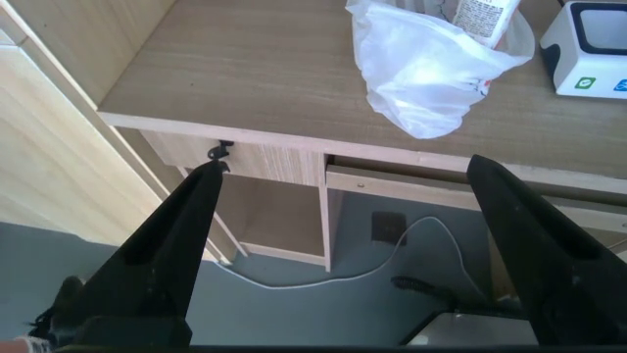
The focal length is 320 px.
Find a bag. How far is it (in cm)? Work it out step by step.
Position in the image: (429, 70)
Edges: (430, 138), (441, 19)
Span in pixels = sqrt((441 - 430)**2 + (138 - 19)**2) = 120 px
Actual span ~ 12.5 cm
Depth = focal length * actual span / span in pixels = 320 * 12.5 / 120 = 33.3 cm
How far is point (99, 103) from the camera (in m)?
0.45
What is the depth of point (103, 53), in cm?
44.0
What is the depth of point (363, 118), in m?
0.41
